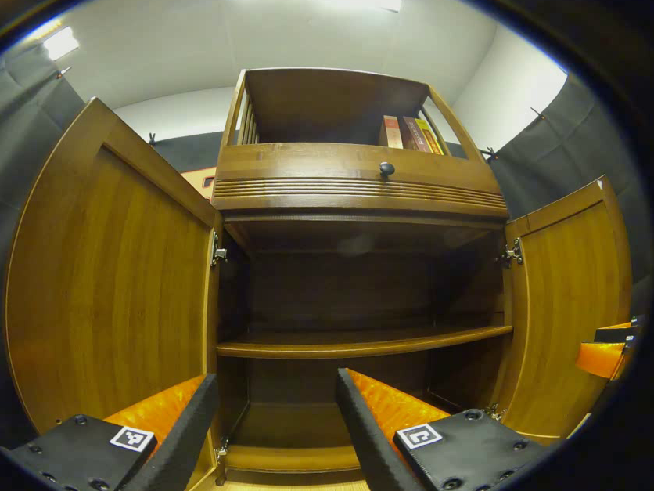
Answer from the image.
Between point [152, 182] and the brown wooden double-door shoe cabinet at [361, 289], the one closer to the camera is point [152, 182].
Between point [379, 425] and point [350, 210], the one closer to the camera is point [379, 425].
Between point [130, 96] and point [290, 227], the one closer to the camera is point [290, 227].
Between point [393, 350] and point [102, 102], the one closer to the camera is point [102, 102].
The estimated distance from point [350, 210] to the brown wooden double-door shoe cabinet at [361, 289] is 367 millimetres.
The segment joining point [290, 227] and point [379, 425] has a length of 369 millimetres.
